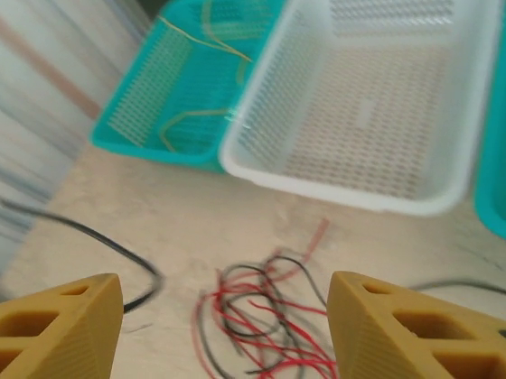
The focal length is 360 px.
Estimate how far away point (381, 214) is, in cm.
43.4
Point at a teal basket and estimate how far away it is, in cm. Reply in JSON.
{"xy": [168, 113], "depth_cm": 69.2}
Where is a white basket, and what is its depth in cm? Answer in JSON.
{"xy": [361, 107], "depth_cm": 51.4}
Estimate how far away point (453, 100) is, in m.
0.430
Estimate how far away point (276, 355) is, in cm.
40.6
